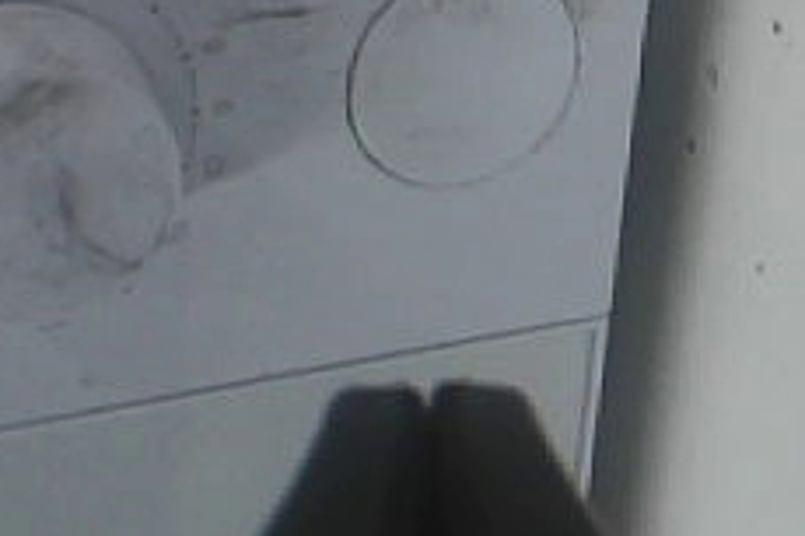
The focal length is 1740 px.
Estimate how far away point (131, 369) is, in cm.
24.5
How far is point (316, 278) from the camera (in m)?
0.250
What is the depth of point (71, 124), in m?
0.206
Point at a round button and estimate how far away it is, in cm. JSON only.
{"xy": [463, 75], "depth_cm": 24.5}
